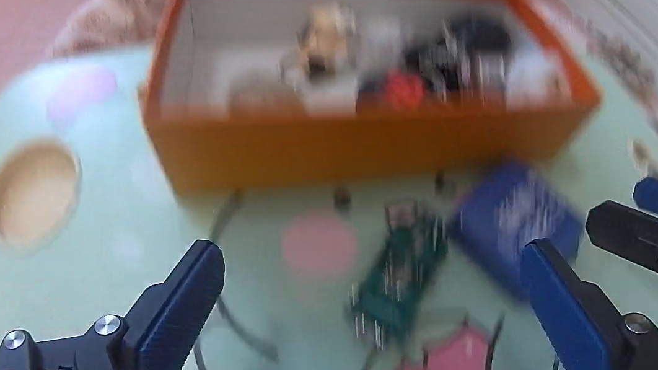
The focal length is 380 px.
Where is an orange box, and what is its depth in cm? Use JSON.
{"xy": [366, 144], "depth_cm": 16.9}
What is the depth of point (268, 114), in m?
0.14
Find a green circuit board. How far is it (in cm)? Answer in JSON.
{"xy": [403, 273], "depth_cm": 15.9}
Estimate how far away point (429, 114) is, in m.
0.16
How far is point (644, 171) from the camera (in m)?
0.26
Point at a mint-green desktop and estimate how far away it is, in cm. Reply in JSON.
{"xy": [124, 211], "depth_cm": 16.6}
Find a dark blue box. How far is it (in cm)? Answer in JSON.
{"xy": [515, 223], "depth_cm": 18.2}
